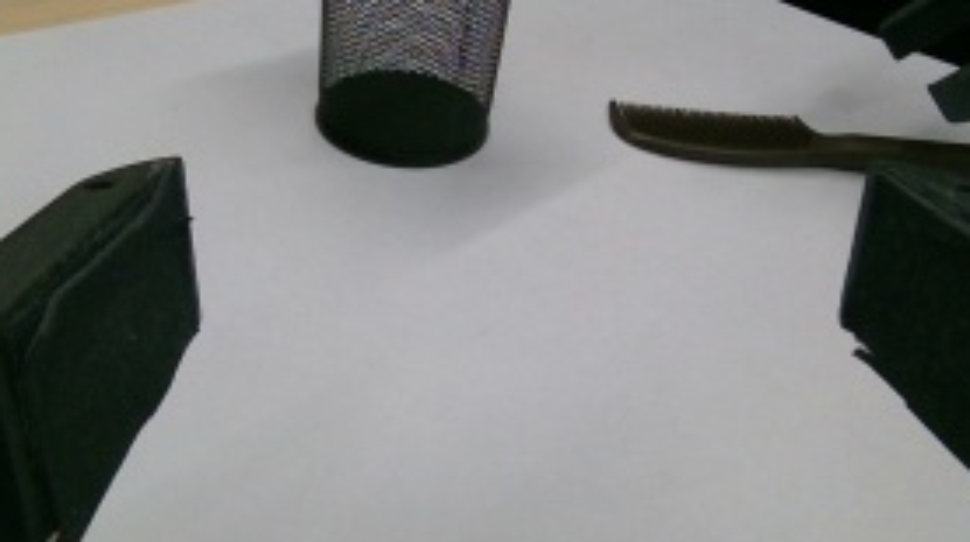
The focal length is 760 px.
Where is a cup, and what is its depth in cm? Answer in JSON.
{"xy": [397, 117], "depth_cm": 32.6}
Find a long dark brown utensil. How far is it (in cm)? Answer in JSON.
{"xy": [681, 134], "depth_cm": 38.6}
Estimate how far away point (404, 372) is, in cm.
24.3
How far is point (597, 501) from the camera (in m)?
0.21
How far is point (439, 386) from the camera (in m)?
0.24
